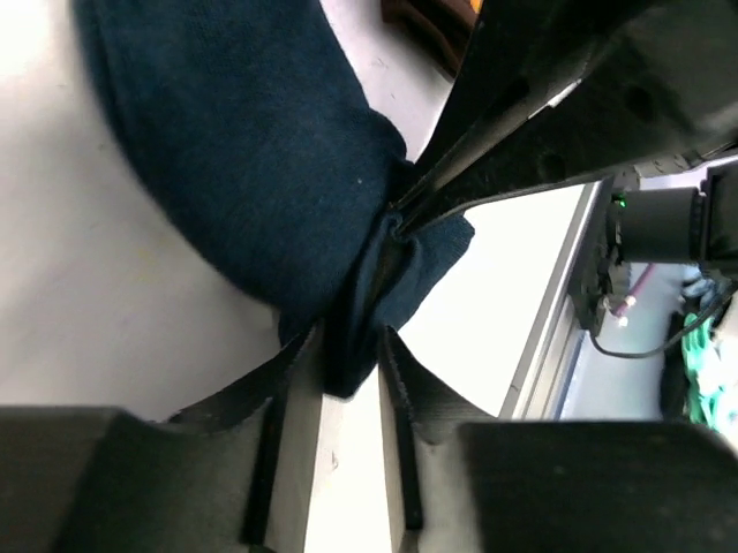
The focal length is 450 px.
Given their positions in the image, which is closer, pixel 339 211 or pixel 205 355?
pixel 205 355

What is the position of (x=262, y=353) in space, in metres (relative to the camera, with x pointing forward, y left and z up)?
(0.140, 0.032, -0.023)

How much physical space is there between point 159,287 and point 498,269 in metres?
0.191

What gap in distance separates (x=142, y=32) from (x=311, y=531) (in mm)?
160

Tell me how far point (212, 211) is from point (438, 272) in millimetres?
93

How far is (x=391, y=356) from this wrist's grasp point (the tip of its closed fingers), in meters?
0.040

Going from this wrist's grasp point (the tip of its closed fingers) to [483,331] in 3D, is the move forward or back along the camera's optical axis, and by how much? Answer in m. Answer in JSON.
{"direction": "forward", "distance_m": 0.098}

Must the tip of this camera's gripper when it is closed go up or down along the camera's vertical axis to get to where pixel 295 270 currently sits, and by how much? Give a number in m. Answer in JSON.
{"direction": "up", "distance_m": 0.020}

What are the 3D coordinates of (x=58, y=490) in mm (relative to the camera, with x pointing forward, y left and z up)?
(31, 22, -15)

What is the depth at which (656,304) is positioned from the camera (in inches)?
23.46

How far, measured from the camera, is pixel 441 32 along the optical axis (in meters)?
0.182

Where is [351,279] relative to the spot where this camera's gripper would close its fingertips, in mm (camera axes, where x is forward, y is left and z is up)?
(1, -1, 18)

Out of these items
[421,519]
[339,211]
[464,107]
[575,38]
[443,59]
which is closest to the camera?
[421,519]

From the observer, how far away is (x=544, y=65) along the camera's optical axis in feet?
0.303

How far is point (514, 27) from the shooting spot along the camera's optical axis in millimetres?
88

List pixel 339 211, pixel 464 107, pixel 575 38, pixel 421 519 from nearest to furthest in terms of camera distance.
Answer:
pixel 421 519
pixel 575 38
pixel 464 107
pixel 339 211

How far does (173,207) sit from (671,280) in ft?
2.432

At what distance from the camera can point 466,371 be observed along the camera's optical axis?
23.5cm

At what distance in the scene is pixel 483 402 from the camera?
0.825 feet

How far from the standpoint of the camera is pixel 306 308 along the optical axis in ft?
0.458

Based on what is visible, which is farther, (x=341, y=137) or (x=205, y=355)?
(x=341, y=137)

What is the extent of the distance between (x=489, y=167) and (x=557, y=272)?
236 mm

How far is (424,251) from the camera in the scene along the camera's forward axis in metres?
0.172

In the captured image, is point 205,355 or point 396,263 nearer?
point 205,355

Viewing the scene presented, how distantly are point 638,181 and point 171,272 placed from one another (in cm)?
46.6

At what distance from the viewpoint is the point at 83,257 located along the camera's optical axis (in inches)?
4.01

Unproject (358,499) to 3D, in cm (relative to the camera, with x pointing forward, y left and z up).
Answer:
(17.7, 0.4, -8.7)
